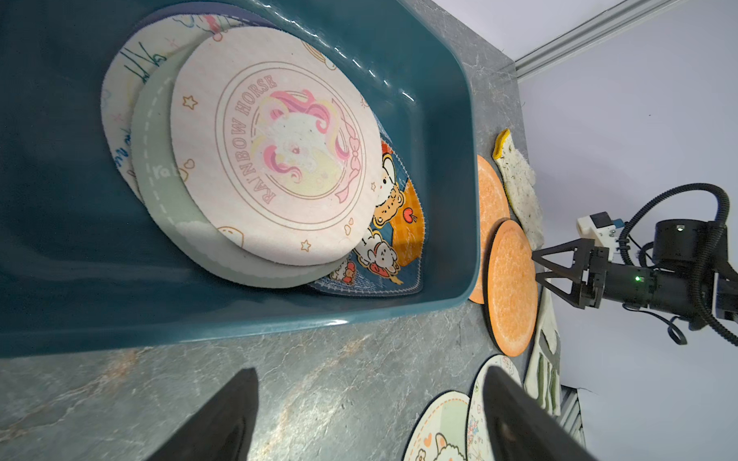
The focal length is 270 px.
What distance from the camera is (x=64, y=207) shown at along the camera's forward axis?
0.144 metres

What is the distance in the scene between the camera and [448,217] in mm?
308

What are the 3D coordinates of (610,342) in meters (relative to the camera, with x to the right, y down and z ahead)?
(0.500, 0.217, 0.579)

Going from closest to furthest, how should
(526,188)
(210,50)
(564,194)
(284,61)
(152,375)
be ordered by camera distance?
1. (152,375)
2. (210,50)
3. (284,61)
4. (526,188)
5. (564,194)

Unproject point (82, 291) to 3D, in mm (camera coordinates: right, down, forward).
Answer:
(-147, 29, 136)

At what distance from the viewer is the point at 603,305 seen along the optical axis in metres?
0.575

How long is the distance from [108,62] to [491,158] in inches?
19.53

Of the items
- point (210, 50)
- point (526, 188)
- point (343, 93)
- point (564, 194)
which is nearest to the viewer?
point (210, 50)

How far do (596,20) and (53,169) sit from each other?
2.575ft

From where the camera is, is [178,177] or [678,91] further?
[678,91]

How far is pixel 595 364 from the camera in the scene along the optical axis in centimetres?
60.3

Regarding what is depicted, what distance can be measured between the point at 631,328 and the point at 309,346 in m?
0.660

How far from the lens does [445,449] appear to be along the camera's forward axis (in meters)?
0.325

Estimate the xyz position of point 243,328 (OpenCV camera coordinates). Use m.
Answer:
(-0.061, 0.044, 0.131)

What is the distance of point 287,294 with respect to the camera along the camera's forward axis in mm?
202

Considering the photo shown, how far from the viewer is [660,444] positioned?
0.551m

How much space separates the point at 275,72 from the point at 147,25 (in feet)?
0.266

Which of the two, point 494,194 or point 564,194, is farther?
point 564,194

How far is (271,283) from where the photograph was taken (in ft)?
0.632

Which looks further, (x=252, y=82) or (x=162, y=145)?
(x=252, y=82)

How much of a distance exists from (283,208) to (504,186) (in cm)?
44.1

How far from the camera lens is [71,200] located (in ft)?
0.480

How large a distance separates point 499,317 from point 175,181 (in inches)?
17.24
